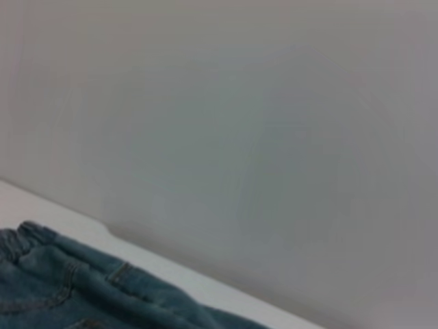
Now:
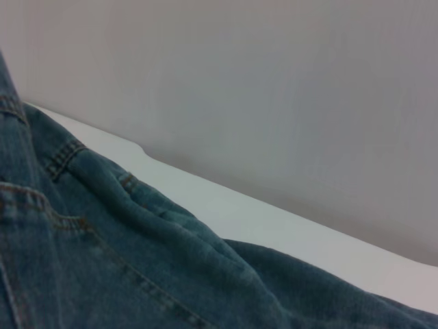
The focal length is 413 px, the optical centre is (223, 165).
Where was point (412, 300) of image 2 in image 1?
out of view
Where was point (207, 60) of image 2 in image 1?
[170, 155]
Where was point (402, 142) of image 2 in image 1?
[324, 231]
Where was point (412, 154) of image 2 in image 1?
[332, 241]
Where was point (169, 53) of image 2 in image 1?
[138, 147]
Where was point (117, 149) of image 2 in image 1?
[84, 227]
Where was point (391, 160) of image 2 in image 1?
[317, 246]
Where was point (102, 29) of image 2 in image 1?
[82, 124]
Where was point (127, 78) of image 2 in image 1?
[99, 166]
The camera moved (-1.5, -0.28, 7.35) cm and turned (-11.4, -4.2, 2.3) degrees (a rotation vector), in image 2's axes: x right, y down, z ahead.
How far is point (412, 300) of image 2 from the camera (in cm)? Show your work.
In image 1: out of view, so can't triangulate
Depth by eye ≈ 30.5 cm
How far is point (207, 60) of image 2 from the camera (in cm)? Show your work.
In image 1: (170, 155)
Lens distortion: small
Corrected for the turn = (170, 155) rotated by (11.4, 4.2, -2.3) degrees = (198, 73)
Parallax in y = 73 - 60 = 13 px
Pixels from centre = 73 - 165 = -92 px
Depth = (focal length × move down - pixels from centre × move ahead) / parallax = (413 × (-0.28) - (-92) × 7.35) / 13 = (-115.64 - (-676.2)) / 13 = 560.56 / 13 = 43.1 cm
